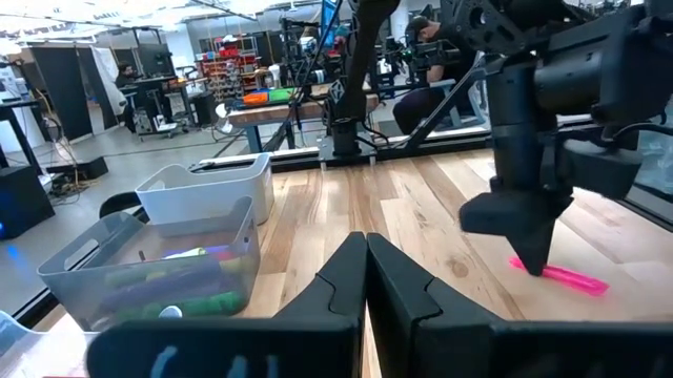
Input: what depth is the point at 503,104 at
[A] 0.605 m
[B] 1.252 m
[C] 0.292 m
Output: C
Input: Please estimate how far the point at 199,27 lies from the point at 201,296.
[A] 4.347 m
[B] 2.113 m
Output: A
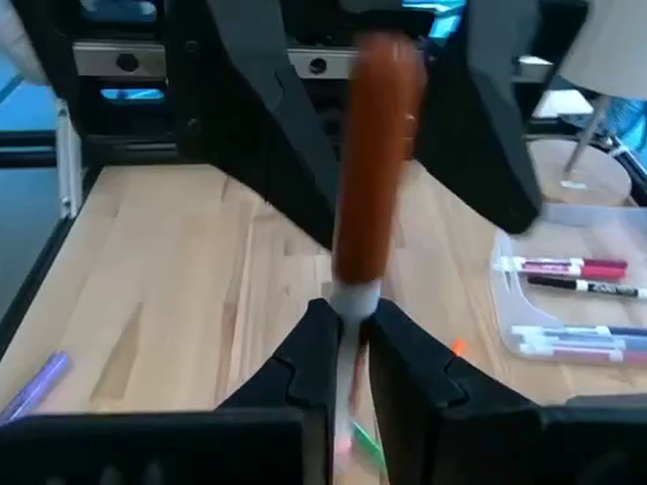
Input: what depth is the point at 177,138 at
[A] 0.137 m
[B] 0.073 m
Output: A
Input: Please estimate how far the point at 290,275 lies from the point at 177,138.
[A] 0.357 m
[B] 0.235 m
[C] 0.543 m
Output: A
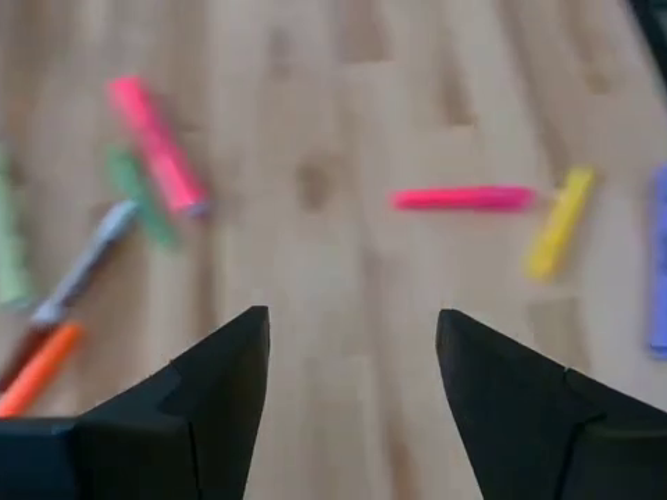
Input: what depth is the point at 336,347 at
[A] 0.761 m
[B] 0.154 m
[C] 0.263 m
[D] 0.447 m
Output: C
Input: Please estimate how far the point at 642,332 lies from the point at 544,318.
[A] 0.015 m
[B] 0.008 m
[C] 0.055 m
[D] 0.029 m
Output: C
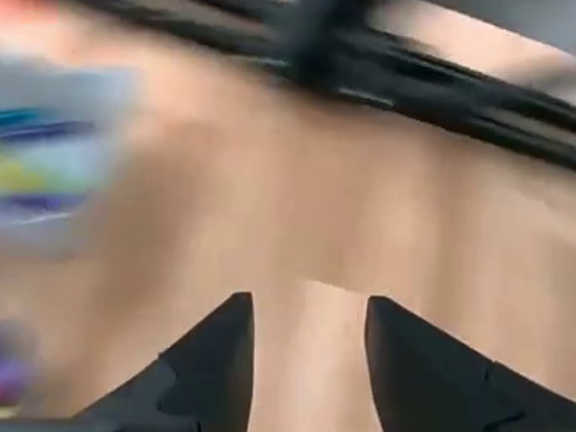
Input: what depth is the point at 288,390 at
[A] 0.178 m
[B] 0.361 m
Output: B
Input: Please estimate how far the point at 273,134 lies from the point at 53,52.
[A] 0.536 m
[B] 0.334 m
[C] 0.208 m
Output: C
